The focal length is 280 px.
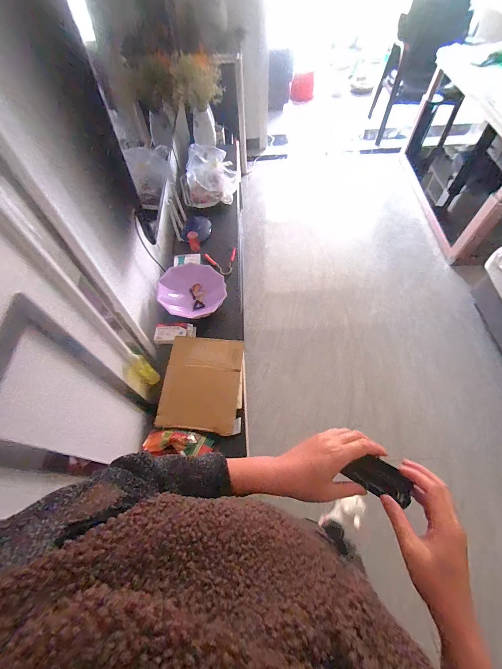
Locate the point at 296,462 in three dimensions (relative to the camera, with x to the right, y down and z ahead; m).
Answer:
(0.060, 0.170, 0.373)

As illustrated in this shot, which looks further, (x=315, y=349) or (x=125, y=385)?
(x=315, y=349)

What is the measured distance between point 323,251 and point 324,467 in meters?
1.887

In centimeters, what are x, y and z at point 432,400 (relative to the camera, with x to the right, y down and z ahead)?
(96.7, 35.3, 150.4)

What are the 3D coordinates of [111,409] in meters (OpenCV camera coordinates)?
(-0.439, 0.235, 0.889)

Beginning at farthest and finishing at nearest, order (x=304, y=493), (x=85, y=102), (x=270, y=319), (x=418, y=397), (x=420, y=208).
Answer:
(x=420, y=208), (x=270, y=319), (x=418, y=397), (x=85, y=102), (x=304, y=493)

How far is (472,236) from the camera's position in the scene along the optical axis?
1.730 metres

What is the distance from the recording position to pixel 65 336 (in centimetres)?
66.0

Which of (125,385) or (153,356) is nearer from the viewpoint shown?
(125,385)

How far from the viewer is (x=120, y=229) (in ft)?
3.332

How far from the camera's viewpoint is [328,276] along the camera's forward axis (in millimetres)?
1970

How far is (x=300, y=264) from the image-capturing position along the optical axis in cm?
202.9

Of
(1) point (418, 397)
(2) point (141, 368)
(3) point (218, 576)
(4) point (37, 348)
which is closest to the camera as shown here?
(3) point (218, 576)

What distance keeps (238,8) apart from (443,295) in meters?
2.190

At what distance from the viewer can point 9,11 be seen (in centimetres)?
53.5

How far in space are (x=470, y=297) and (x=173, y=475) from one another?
2.021 metres

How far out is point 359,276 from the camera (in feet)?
6.312

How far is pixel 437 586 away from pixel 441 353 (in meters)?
1.800

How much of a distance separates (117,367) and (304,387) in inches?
42.51

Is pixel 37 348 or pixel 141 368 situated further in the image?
pixel 141 368

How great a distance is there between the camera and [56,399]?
711mm

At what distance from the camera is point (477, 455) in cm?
143.4

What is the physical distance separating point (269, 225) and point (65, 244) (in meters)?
1.685
